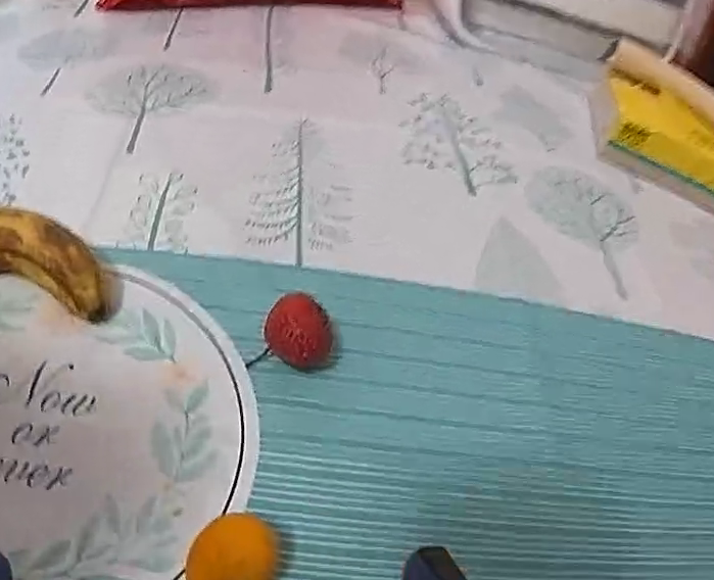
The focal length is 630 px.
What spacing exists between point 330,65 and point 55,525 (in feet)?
1.36

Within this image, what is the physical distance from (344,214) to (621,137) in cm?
26.2

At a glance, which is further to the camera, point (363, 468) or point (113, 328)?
point (113, 328)

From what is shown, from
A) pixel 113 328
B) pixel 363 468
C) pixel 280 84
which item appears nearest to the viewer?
pixel 363 468

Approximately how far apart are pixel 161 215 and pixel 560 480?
0.837 feet

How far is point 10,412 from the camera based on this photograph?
24.3cm

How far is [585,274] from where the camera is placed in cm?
38.6

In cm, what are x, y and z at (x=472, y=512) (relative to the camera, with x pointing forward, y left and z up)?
(26.1, -5.4, -9.5)

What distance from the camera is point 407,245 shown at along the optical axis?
0.37 metres

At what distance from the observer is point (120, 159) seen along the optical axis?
374 mm

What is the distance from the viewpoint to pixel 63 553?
208 millimetres

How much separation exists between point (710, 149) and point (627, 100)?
0.08 m

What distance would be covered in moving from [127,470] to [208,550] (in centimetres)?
6.1

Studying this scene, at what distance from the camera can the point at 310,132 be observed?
0.43m

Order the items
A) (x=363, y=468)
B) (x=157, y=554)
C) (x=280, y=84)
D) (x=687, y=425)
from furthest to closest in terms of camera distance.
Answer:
(x=280, y=84) → (x=687, y=425) → (x=363, y=468) → (x=157, y=554)

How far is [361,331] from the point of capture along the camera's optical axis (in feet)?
1.03

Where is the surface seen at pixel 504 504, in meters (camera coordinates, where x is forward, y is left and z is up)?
(0.266, -0.070, -0.093)

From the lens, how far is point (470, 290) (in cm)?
35.1

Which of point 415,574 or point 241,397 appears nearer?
point 415,574

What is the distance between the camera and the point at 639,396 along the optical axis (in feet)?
1.07

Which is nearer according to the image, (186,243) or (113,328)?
(113,328)

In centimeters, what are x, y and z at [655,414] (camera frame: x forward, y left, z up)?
(32.2, -17.3, -6.2)

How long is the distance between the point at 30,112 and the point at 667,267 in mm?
469
